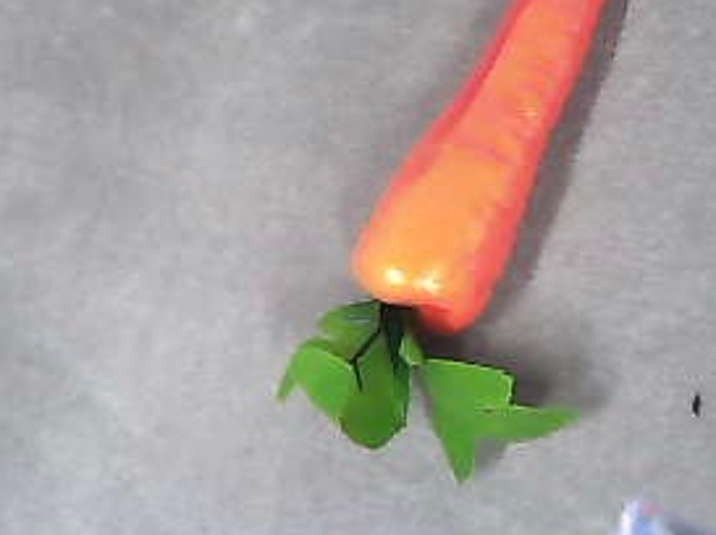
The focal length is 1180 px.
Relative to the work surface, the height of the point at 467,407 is 25 mm.
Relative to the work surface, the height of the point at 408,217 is 34 mm.
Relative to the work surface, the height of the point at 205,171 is 0 mm.
